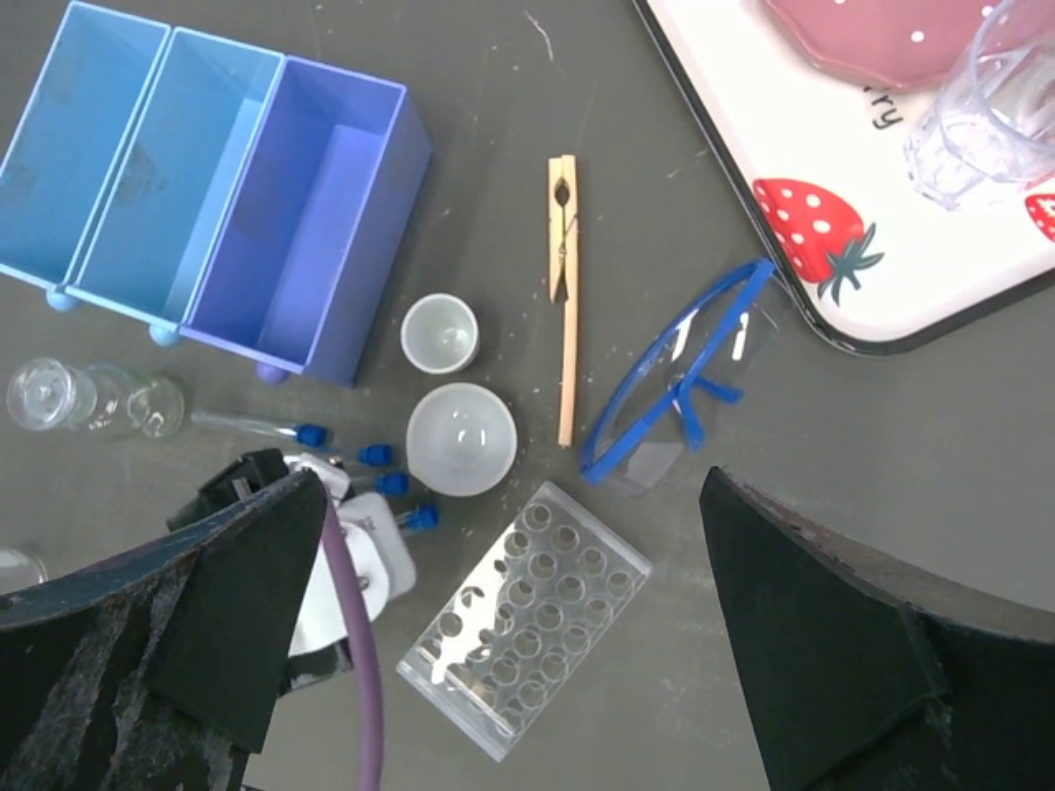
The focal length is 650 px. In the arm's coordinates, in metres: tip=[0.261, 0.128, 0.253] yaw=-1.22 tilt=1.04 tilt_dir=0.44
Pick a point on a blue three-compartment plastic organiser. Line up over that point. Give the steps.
Blue three-compartment plastic organiser: pixel (210, 188)
Where the gripper would land: (570, 500)
Gap right in the picture: about -0.242 m
Gap up in the picture: about 0.206 m
Picture right, in the arm's axes = (cos(yaw), sin(yaw)) = (cos(-1.22), sin(-1.22)) = (0.344, -0.939)
Picture up, in the arm's axes = (-sin(yaw), cos(yaw)) = (0.939, 0.344)
Move = gap right * picture right + gap up * picture up = -0.242 * (0.344, -0.939) + 0.206 * (0.939, 0.344) = (0.110, 0.298) m
New position = tip + move = (0.261, 0.128) + (0.110, 0.298) = (0.371, 0.426) m
Length of the move = sqrt(0.110^2 + 0.298^2) = 0.318 m
Lined up already (within 0.02 m)? 0.318 >= 0.02, so no
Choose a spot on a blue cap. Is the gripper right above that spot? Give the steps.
Blue cap: pixel (314, 435)
Where the gripper would land: (570, 500)
Gap right in the picture: about -0.159 m
Gap up in the picture: about 0.038 m
Picture right, in the arm's axes = (cos(yaw), sin(yaw)) = (cos(-1.22), sin(-1.22)) = (0.344, -0.939)
Picture up, in the arm's axes = (-sin(yaw), cos(yaw)) = (0.939, 0.344)
Move = gap right * picture right + gap up * picture up = -0.159 * (0.344, -0.939) + 0.038 * (0.939, 0.344) = (-0.019, 0.162) m
New position = tip + move = (0.261, 0.128) + (-0.019, 0.162) = (0.242, 0.290) m
Length of the move = sqrt((-0.019)^2 + 0.162^2) = 0.163 m
Lined up (within 0.02 m)? 0.163 >= 0.02, so no
